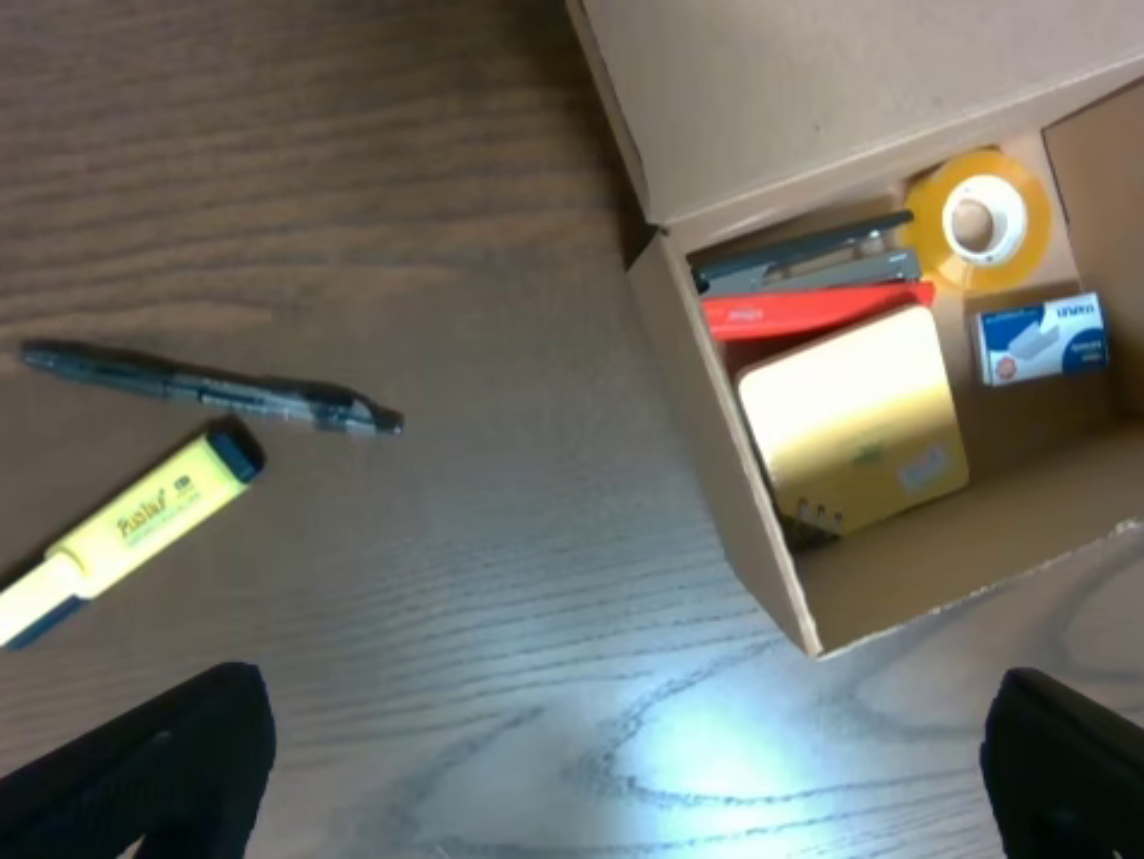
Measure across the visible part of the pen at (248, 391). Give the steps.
True span ≈ 14.7 cm
Endpoints: (20, 346), (403, 422)
Span in the image = √((403 - 20)² + (422 - 346)²) = 390 px
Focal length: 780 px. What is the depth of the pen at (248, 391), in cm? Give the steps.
Distance = focal length × true span / span in the image = 780 × 14.7 / 390 = 29.4 cm
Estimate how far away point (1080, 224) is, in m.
0.320
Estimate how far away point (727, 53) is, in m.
0.215
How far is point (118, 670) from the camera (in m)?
0.309
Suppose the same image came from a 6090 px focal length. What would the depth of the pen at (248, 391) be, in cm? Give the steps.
Distance = focal length × true span / span in the image = 6090 × 14.7 / 390 = 229.5 cm
